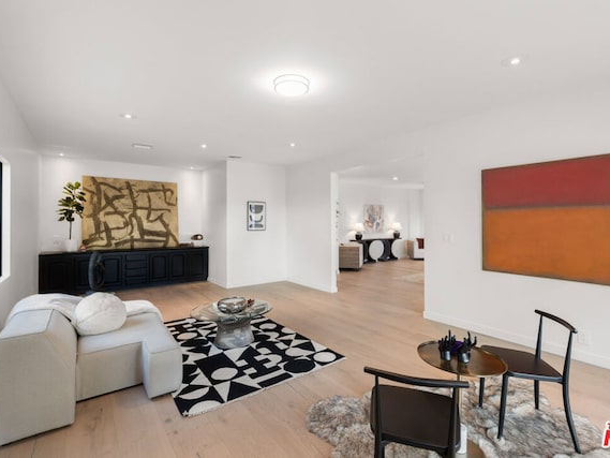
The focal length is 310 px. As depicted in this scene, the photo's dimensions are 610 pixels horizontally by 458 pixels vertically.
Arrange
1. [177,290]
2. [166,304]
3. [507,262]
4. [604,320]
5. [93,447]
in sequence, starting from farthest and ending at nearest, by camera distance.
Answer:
[177,290] → [166,304] → [507,262] → [604,320] → [93,447]

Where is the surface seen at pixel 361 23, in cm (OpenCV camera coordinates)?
(38, -137, 205)

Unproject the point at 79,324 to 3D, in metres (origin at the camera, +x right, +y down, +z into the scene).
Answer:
(-1.90, 0.81, 2.65)

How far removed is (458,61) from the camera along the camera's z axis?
99.4 inches

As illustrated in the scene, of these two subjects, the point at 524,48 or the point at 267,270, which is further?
the point at 267,270

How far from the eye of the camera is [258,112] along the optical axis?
367 centimetres

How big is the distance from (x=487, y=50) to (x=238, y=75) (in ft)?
6.72

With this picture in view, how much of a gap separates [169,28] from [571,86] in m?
3.59

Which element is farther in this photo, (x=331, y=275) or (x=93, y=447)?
(x=331, y=275)

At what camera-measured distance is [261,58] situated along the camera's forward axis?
2.49 meters

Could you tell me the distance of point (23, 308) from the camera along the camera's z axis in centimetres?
254

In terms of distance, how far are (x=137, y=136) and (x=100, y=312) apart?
9.79ft

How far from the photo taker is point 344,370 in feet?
9.45

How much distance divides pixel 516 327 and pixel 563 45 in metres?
2.76

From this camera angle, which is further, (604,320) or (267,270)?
(267,270)

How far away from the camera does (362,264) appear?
32.8ft

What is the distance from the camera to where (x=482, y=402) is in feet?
7.44

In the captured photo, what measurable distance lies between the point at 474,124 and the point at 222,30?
10.1ft

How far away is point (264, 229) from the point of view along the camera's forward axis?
6.94 meters

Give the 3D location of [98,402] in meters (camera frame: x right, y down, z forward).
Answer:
(-1.61, 1.35, 2.44)

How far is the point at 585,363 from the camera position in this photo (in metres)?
2.93

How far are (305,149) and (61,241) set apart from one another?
504 cm

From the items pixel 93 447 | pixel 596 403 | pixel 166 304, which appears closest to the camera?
pixel 93 447
